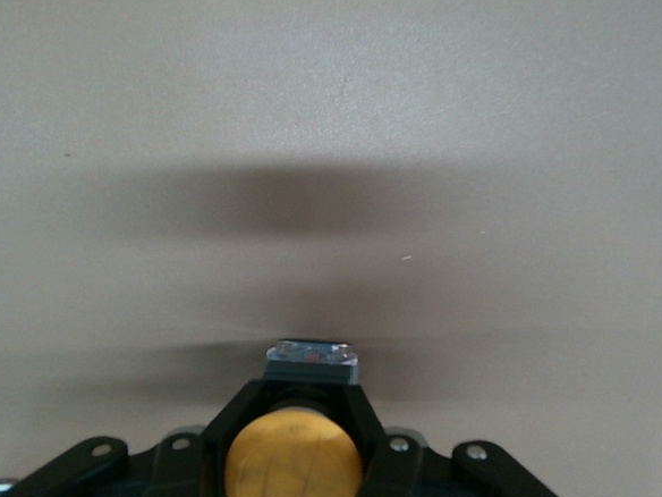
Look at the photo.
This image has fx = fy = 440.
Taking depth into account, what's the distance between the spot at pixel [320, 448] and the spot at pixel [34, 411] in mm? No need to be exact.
161

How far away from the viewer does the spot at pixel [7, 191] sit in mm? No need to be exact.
181

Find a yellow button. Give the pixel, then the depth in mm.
[295, 466], 116 mm

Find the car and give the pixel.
Car not visible

